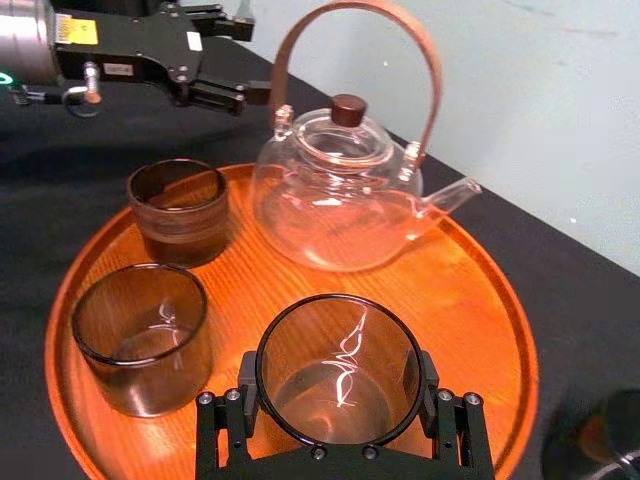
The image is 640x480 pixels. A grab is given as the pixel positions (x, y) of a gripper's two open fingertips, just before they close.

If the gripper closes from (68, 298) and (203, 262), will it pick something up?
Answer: No

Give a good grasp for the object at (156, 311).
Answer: [[63, 368], [226, 316]]

